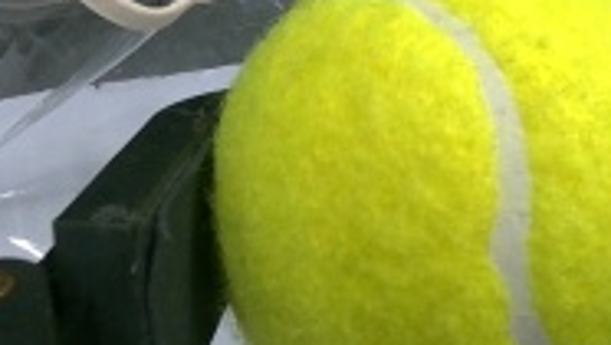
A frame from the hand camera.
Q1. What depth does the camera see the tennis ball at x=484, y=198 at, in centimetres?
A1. Maybe 6.2 cm.

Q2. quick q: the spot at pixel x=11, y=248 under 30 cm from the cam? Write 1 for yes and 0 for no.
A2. 0

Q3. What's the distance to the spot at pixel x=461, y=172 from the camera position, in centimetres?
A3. Looks like 6.2 cm.

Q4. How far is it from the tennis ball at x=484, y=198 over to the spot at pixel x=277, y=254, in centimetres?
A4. Around 2.3 cm, point to point.

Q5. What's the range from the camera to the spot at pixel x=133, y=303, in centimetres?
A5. Its depth is about 7.2 cm.

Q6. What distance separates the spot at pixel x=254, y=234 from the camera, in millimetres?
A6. It's roughly 77 mm from the lens.

